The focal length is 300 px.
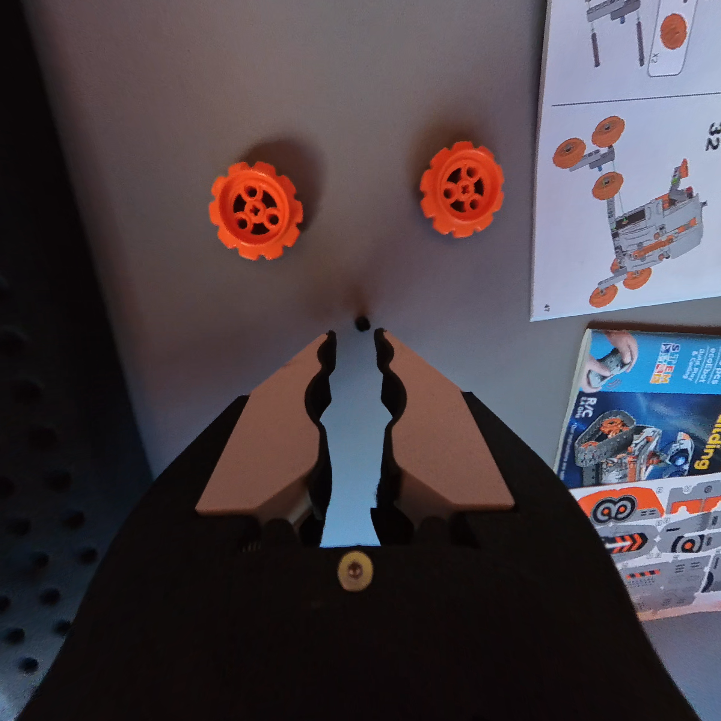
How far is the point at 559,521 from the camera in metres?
0.061

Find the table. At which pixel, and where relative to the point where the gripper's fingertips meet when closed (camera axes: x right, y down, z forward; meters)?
[156,97], offset (-0.086, -0.099, -0.024)

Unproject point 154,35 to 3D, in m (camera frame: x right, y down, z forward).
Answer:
(-0.084, -0.133, 0.124)

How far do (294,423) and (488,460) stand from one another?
5.1 cm

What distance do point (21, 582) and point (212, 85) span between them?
0.254 m

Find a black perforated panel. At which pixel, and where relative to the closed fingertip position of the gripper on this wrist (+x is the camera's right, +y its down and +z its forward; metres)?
[39, 468], offset (-0.147, 0.063, -0.014)

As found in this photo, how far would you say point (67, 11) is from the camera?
0.392 ft

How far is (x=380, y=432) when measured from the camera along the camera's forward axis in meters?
0.178

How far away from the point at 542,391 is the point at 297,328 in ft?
0.492

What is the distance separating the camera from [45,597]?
0.155 m

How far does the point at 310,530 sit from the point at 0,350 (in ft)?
0.565

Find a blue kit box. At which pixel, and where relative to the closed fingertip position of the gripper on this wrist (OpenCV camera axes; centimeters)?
[643, 409], offset (17.9, 4.4, 3.6)

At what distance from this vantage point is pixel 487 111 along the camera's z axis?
5.68 inches

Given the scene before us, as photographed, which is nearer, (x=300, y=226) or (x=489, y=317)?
(x=300, y=226)

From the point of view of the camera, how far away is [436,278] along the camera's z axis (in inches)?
6.32

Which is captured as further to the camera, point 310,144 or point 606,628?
point 310,144

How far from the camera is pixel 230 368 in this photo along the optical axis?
16.0 centimetres

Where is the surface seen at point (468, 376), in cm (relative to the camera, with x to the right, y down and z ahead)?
(6.3, 0.9, 17.6)

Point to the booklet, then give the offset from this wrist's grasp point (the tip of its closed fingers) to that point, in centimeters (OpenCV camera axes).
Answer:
(624, 156), offset (13.6, -9.1, 0.1)

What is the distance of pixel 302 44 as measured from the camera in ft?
0.427

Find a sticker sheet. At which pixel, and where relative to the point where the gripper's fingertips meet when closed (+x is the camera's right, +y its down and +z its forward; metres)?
[655, 538], offset (0.214, 0.142, 0.065)

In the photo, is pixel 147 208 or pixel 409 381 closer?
pixel 409 381
